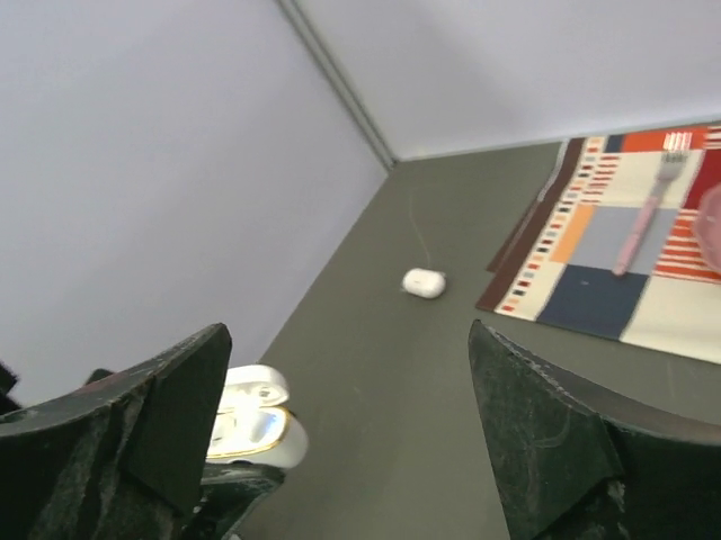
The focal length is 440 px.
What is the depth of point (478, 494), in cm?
41.4
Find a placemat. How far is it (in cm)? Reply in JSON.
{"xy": [554, 280], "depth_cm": 52.4}
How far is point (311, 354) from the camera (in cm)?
68.4
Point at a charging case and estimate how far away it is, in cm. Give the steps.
Pixel: (256, 430)
Edge pixels: (256, 462), (264, 366)
Apparent span = √((264 - 256)² + (462 - 366)²) = 96 px
Actual span ≈ 4.3 cm
Distance from the camera = focal length · actual span / apparent span = 440 · 4.3 / 96 = 19.7 cm
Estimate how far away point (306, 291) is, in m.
0.813
